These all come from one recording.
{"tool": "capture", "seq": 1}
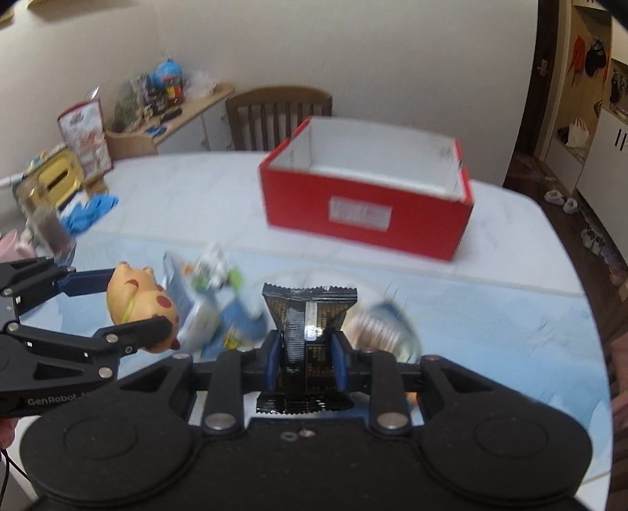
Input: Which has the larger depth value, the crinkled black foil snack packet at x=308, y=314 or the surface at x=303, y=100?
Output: the surface at x=303, y=100
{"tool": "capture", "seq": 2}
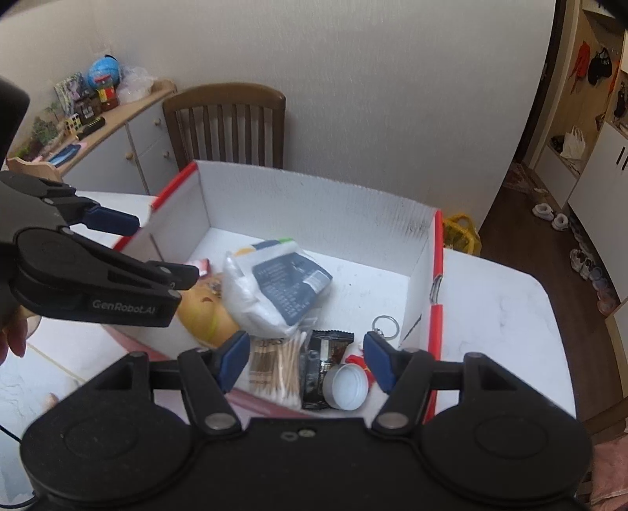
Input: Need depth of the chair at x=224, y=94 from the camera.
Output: about 82.8 centimeters
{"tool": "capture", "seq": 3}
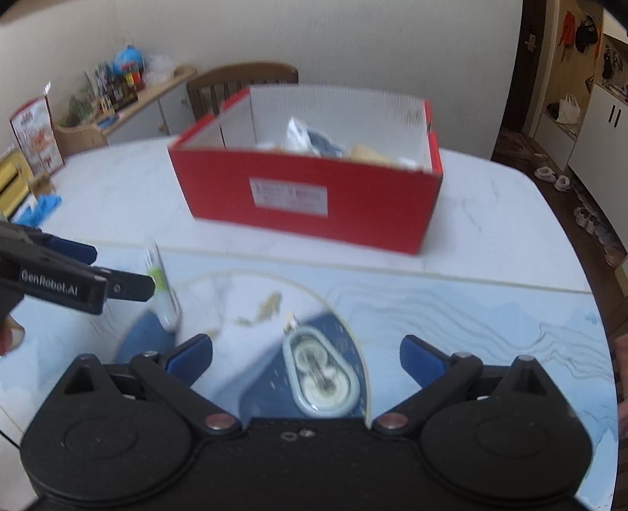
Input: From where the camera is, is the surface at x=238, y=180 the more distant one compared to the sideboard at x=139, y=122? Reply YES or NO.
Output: NO
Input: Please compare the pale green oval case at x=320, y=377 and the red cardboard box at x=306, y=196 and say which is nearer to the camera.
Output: the pale green oval case
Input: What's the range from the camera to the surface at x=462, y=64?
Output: about 79.8 centimeters
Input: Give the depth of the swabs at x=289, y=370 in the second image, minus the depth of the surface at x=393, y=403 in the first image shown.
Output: 17.1 centimeters
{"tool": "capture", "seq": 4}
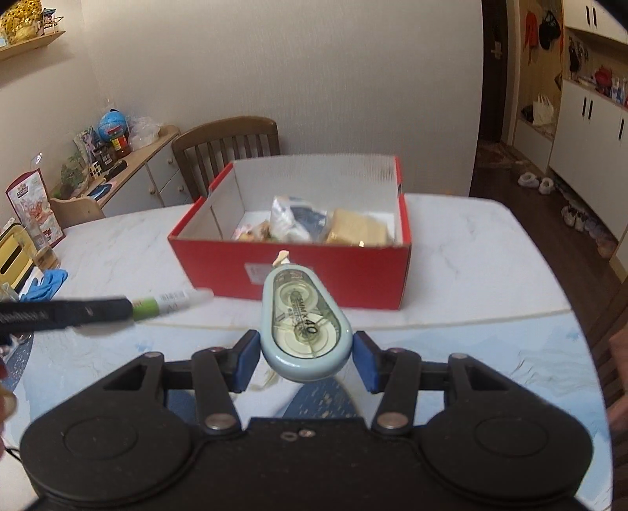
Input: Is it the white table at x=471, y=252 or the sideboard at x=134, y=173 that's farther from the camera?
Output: the sideboard
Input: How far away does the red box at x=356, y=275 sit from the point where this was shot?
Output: about 31.1 centimeters
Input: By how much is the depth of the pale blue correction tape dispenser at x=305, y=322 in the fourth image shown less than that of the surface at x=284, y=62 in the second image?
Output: 64.3 centimeters
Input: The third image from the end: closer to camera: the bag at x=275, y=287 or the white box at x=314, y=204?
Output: the bag
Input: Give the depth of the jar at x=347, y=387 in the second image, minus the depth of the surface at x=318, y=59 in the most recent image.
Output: -65.9 centimeters
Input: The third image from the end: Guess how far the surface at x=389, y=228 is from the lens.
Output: about 30.6 centimeters
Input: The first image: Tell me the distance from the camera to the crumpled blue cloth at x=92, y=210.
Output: about 51.9 centimeters
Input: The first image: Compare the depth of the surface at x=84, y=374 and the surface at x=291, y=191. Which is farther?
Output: the surface at x=291, y=191
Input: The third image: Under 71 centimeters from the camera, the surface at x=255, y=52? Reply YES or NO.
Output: NO
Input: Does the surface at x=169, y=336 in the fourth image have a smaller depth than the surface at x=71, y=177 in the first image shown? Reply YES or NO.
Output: YES
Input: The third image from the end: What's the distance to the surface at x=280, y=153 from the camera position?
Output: about 94.8 centimeters
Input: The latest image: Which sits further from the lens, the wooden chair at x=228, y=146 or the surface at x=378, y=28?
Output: the wooden chair at x=228, y=146
